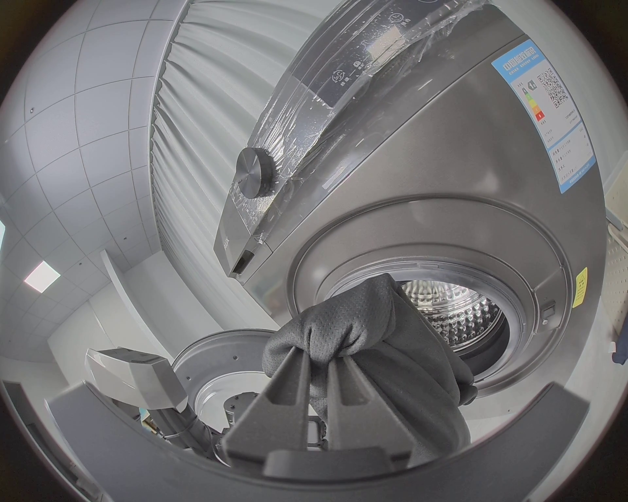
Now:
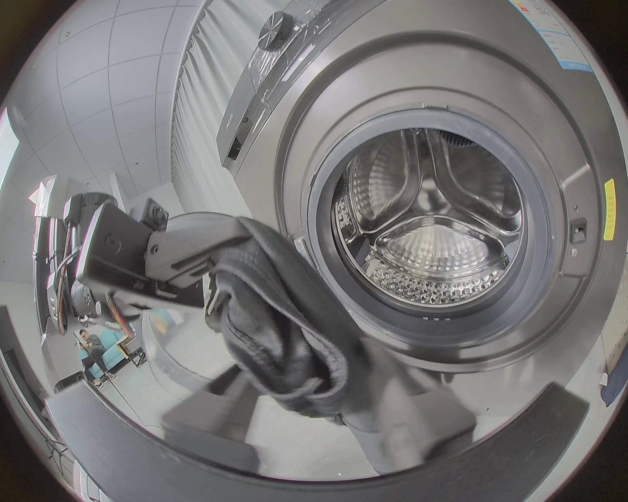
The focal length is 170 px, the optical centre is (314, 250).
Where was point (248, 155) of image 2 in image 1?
[255, 275]
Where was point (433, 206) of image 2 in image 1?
hidden
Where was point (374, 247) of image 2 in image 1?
hidden
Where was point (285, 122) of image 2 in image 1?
[288, 262]
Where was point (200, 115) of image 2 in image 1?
[180, 189]
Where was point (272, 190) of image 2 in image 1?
[286, 303]
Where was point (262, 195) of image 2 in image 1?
[276, 305]
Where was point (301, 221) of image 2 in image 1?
hidden
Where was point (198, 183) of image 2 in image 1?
[191, 252]
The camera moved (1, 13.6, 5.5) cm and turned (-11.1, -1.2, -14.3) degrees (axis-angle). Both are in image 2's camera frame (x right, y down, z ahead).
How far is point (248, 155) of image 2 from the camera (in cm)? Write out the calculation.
Match in image 1: (255, 275)
Lens distortion: too large to triangulate
Depth by eye ≈ 28.1 cm
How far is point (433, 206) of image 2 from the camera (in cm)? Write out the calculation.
Match in image 1: hidden, so can't triangulate
Depth by eye ≈ 38.0 cm
